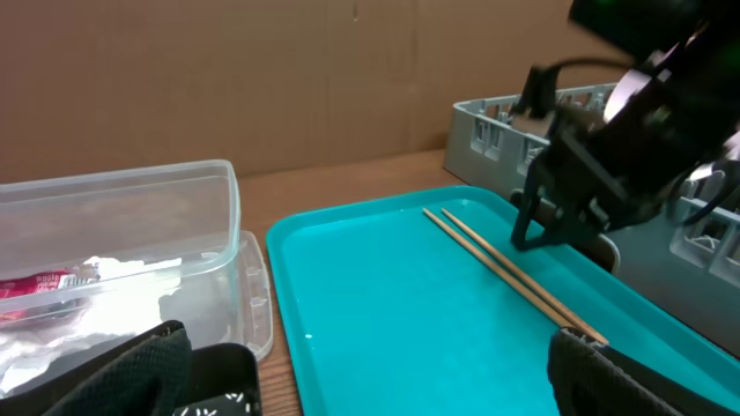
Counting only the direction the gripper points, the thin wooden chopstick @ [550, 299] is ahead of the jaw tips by 0.200 m.
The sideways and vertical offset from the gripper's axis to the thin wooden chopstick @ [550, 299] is 0.165 m right and 0.152 m down.
